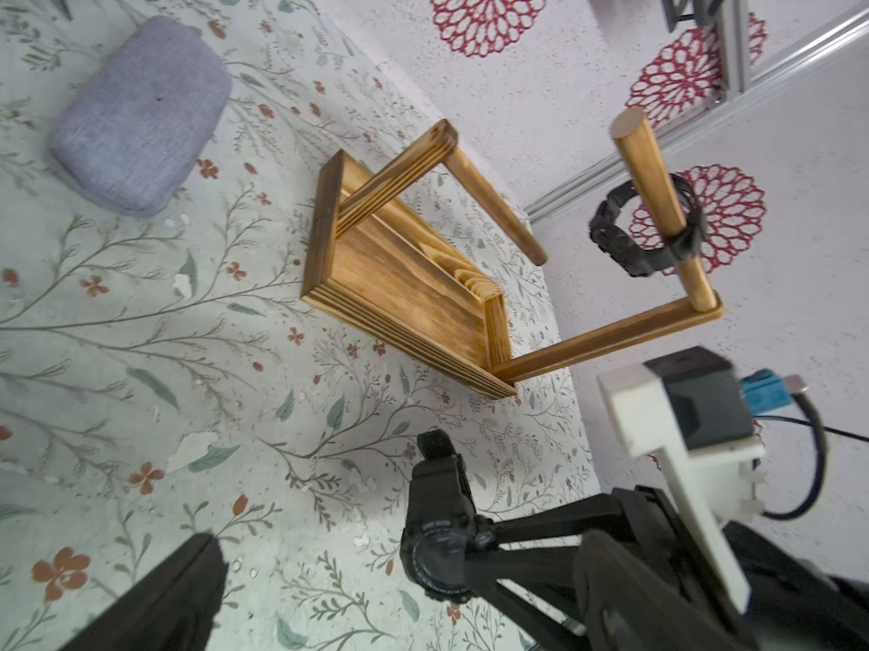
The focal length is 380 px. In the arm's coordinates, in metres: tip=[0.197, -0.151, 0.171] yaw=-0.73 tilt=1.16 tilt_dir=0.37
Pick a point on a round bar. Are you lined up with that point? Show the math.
Round bar: pixel (633, 135)
Spot straight below the gripper: (174, 554)
Offset right in the picture ≈ 0.113 m
Offset up in the picture ≈ 0.195 m
Picture right, in the arm's axes = (cos(yaw), sin(yaw)) = (cos(-0.73), sin(-0.73)) = (0.745, -0.667)
Picture up, in the arm's axes = (-sin(yaw), cos(yaw)) = (0.667, 0.745)
Move = offset right × picture right + offset up × picture up = 0.113 × (0.745, -0.667) + 0.195 × (0.667, 0.745) = (0.214, 0.070) m
Goal = tip + move = (0.197, -0.151) + (0.214, 0.070) = (0.411, -0.081) m
Length of the move = √(0.214² + 0.070²) = 0.225 m
Lined up (within 0.02 m)? 0.225 ≥ 0.02, so no
